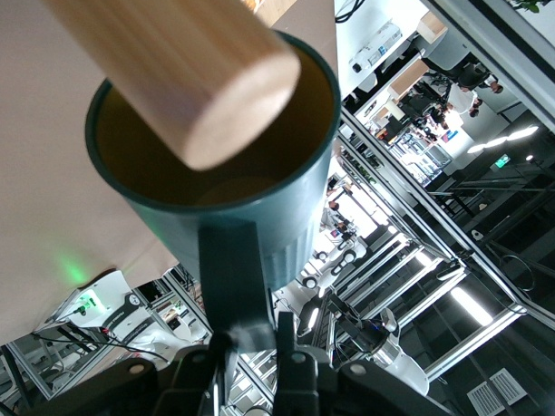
[request] Any idea how far the surface at (82, 313) is from the cup @ (276, 216)? Use centimetres.
[reply] 113.7 cm
[request] quick q: the cup @ (276, 216) farther from cam than the surface at (52, 33)? Return a boolean.
[reply] False
[request] How far back is the surface at (534, 307) relative to the surface at (34, 234), as seen by the camera? Use centimetres.
[reply] 73.5 cm
[request] Could you work out the distance between the surface at (52, 33) and the surface at (467, 264)? Use centimetres.
[reply] 182.3 cm
[request] Measure the straight-line distance from the surface at (234, 227) to the surface at (534, 307). Use centimetres.
[reply] 164.8 cm
[request] Please report the distance between the lens and the surface at (234, 227). Use centimetres.
[reply] 9.7 cm
[request] How much depth separates the surface at (82, 313) from the surface at (467, 264)? Use centimetres.
[reply] 66.1 cm
[request] I need the actual distance from the surface at (267, 160) to the surface at (34, 234), not the on-screen one. Use centimetres.
[reply] 61.3 cm
